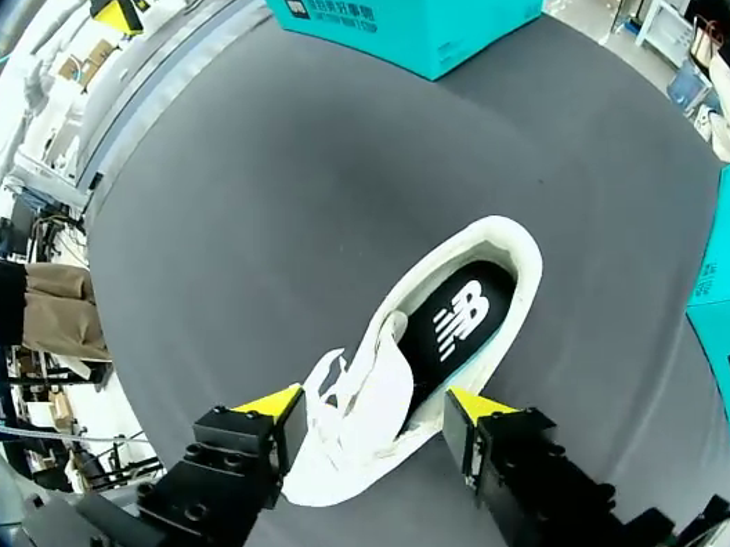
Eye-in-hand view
deeper object, the black insole seen at column 459, row 323 vs the point at column 144, row 329:
the point at column 144, row 329
straight-line distance the point at column 144, row 329 to the black insole seen at column 459, row 323:
426 mm
the point at column 614, row 268 distance from lens:
205 mm
